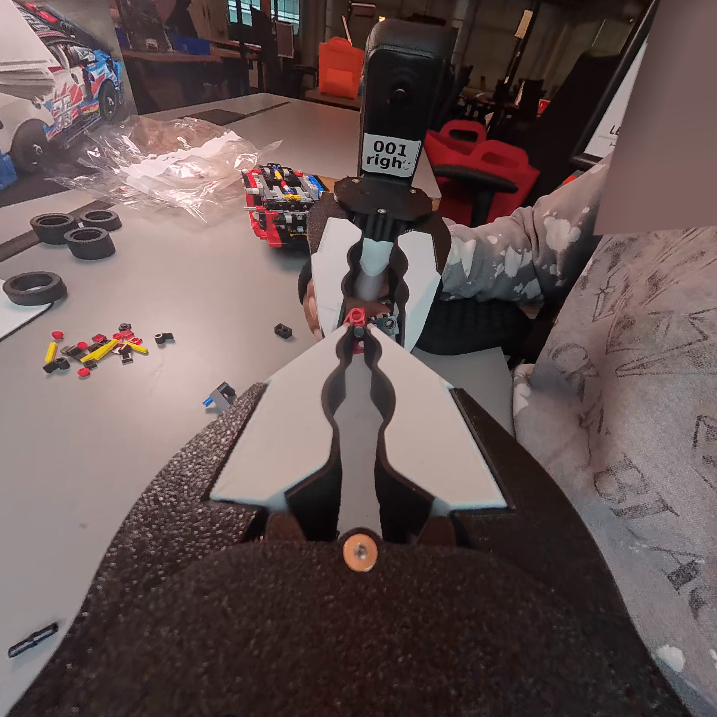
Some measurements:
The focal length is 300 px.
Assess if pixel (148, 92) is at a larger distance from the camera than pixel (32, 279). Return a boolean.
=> true
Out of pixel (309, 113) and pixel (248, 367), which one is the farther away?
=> pixel (309, 113)
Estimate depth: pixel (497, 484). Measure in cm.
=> 6.7 centimeters
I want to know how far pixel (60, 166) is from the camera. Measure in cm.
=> 46.1 centimeters
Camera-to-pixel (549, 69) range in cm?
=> 423.9 centimeters
